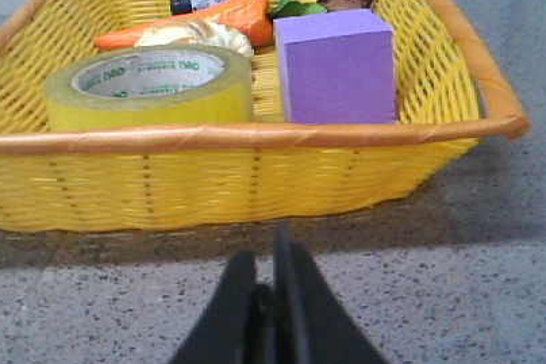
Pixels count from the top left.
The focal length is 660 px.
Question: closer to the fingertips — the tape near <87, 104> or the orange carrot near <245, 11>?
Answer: the tape

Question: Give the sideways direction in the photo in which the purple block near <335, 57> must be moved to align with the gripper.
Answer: left

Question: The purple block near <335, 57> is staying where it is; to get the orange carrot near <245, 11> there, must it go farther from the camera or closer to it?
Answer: closer

